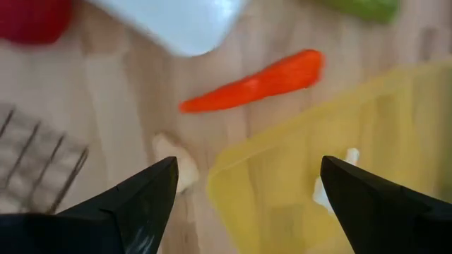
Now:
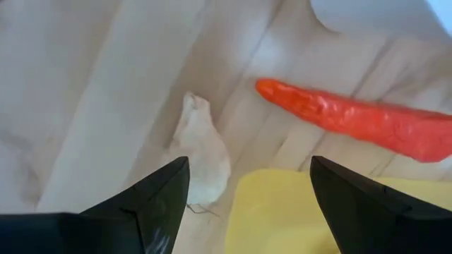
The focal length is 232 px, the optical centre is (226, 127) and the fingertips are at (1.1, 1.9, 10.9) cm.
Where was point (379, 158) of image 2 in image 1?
[298, 97]
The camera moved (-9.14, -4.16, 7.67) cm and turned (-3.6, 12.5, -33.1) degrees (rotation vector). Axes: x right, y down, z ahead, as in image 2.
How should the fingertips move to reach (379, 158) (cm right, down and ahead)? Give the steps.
Same point in image 1: (298, 97)
Lens distortion: small
Corrected for the turn = (298, 97) rotated by (3.6, -12.5, 33.1) degrees = (256, 113)
Disparity in x = 256 - 379 = -123 px
Pixels from centre = 256 - 226 = 30 px
Depth = (focal length * move right - pixels from centre * move ahead) / disparity = (232 * (-9.14) - 30 * 7.67) / (-123) = (-2120.48 - 230.1) / (-123) = -2350.58 / (-123) = 19.1 cm
Right of the camera: about 12.8 cm
Down from the camera: about 2.6 cm
From the fingertips = (right, down, depth) - fingertips = (12.8, 2.6, 19.1) - (1.1, 1.9, 10.9) = (11.7, 0.7, 8.2) cm
Would the fingertips close on that exact spot? no
